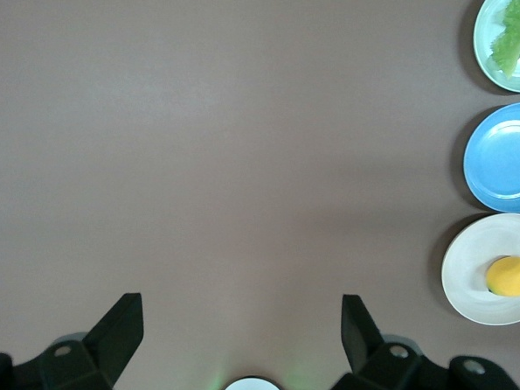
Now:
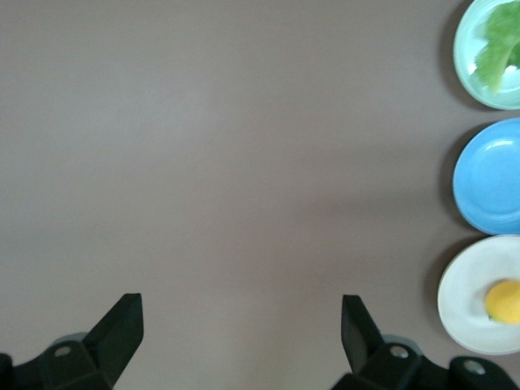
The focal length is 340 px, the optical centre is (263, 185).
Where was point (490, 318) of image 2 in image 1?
[490, 291]
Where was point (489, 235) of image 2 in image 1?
[495, 213]
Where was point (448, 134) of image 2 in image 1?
[462, 114]
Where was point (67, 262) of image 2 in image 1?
[93, 218]
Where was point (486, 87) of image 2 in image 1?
[501, 71]
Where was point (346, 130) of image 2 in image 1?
[366, 106]
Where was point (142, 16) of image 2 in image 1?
out of view
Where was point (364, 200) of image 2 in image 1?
[378, 174]
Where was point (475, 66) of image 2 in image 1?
[492, 51]
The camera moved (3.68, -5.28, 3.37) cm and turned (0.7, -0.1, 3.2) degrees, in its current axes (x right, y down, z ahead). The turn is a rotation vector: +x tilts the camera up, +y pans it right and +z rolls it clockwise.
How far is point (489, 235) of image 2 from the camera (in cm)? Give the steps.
In image 1: (495, 213)
Lens distortion: small
Without the rotation = (495, 213) rotated by (-0.7, 0.1, -3.2) degrees = (497, 204)
Disparity in y = 204 - 235 = -31 px
Pixels from centre = 204 - 185 = 19 px
Depth = (focal length * move down - pixels from centre * move ahead) / disparity = (340 * (-5.28) - 19 * 3.37) / (-31) = (-1795.2 - 64.03) / (-31) = -1859.23 / (-31) = 60.0 cm
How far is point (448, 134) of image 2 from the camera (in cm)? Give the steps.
In image 1: (462, 114)
Lens distortion: small
Without the rotation = (462, 114) rotated by (-0.7, 0.1, -3.2) degrees = (458, 107)
Disparity in y = 107 - 134 = -27 px
Pixels from centre = 107 - 185 = -78 px
Depth = (focal length * move down - pixels from centre * move ahead) / disparity = (340 * (-5.28) - (-78) * 3.37) / (-27) = (-1795.2 - (-262.86)) / (-27) = -1532.34 / (-27) = 56.8 cm
